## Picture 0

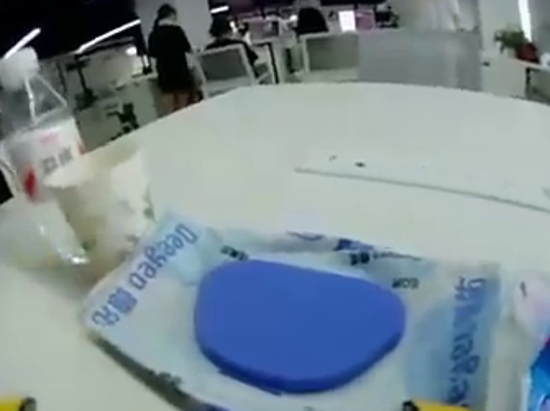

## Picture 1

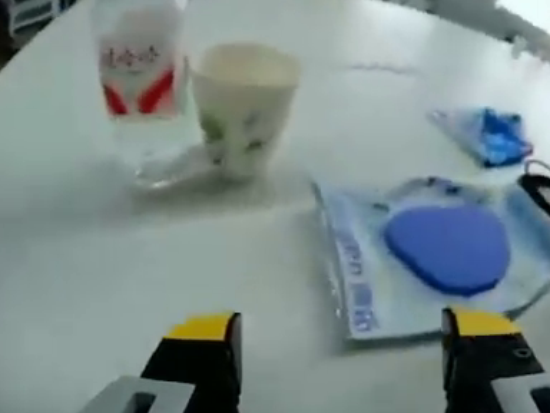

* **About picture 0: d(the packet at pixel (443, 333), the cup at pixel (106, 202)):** 188 millimeters
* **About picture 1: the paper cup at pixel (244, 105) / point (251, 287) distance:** 102 millimeters
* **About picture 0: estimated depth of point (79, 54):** 4683 millimeters
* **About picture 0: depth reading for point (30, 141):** 192 millimeters
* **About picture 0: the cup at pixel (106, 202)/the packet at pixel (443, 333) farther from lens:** the cup
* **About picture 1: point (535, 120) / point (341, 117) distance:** 433 millimeters
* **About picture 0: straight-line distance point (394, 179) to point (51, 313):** 302 millimeters
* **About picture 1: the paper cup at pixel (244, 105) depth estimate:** 165 millimeters
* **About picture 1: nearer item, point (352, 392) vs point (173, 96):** point (352, 392)
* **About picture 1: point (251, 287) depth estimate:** 168 millimeters
